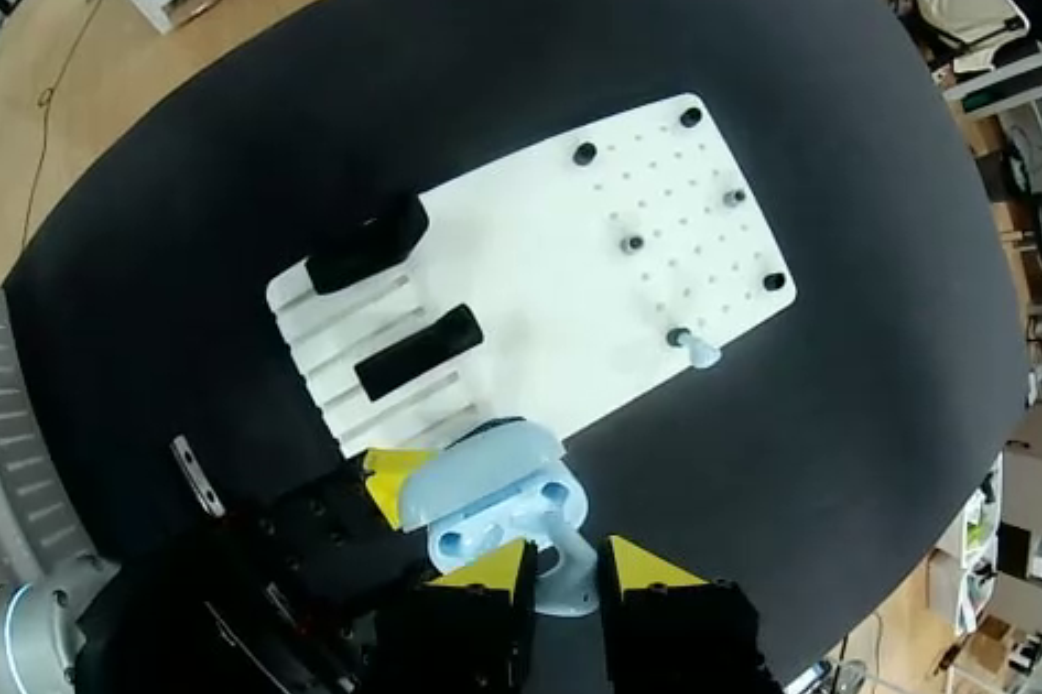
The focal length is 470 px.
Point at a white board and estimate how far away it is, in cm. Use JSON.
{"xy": [523, 245], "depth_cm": 24.8}
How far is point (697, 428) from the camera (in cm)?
28.8
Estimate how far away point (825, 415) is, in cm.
31.6
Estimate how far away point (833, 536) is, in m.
0.33
